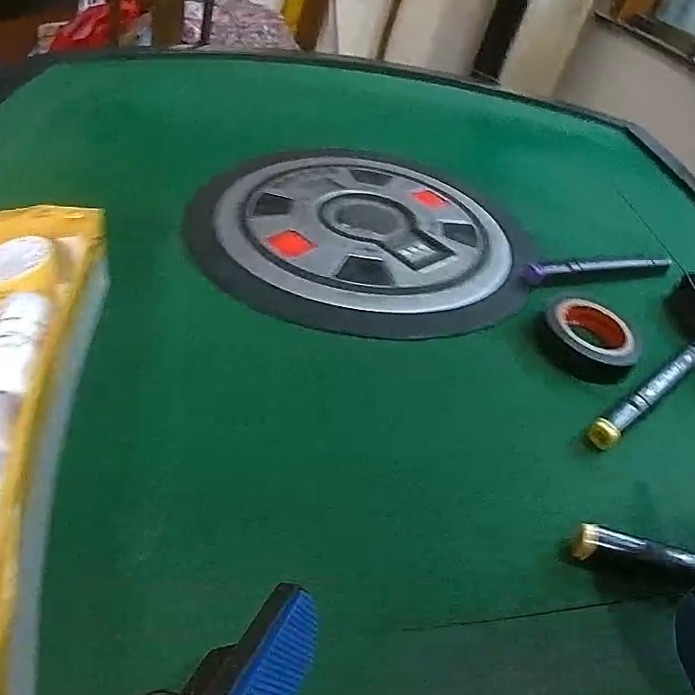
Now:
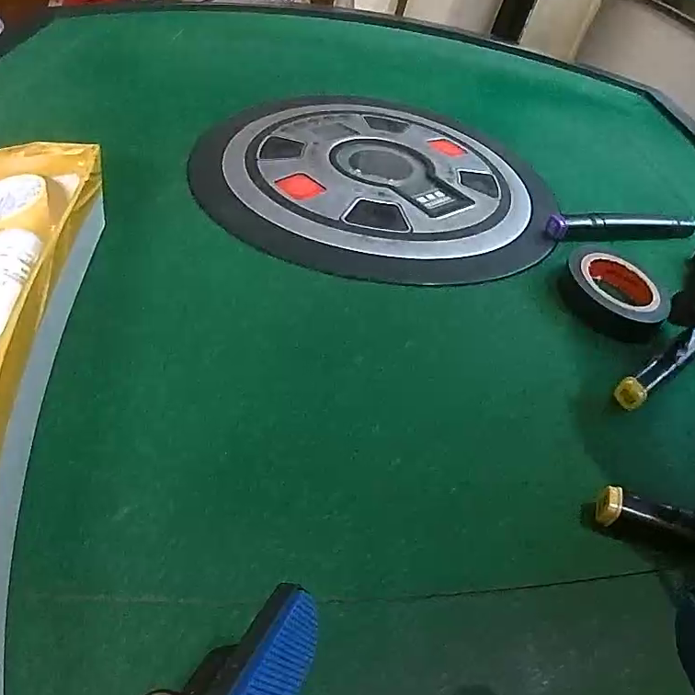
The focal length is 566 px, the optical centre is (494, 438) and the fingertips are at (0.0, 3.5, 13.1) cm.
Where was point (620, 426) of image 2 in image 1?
[595, 465]
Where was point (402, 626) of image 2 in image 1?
[389, 653]
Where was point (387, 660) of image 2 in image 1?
[377, 684]
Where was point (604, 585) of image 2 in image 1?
[579, 615]
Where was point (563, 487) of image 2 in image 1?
[539, 525]
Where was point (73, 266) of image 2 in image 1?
[81, 326]
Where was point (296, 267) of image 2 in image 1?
[290, 324]
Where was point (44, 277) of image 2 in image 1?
[56, 338]
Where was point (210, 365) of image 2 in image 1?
[214, 421]
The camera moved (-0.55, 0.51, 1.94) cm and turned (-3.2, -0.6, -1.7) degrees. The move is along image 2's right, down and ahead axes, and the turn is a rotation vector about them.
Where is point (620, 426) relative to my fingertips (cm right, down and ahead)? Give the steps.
In image 1: (595, 465)
Lens distortion: too large to triangulate
Depth ≈ 24.4 cm
Right of the camera ≈ 5.6 cm
Down from the camera ≈ -0.5 cm
Offset = (right, down, depth) - fingertips = (5.6, -0.5, 24.4) - (0.0, 3.5, 13.1) = (5.6, -4.0, 11.3) cm
Between the fingers? no
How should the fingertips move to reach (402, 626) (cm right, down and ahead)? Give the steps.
In image 1: (389, 653)
Lens distortion: too large to triangulate
Depth ≈ 16.0 cm
Right of the camera ≈ -2.7 cm
Down from the camera ≈ 5.6 cm
Offset = (right, down, depth) - fingertips = (-2.7, 5.6, 16.0) - (0.0, 3.5, 13.1) = (-2.7, 2.1, 2.9) cm
Between the fingers? no
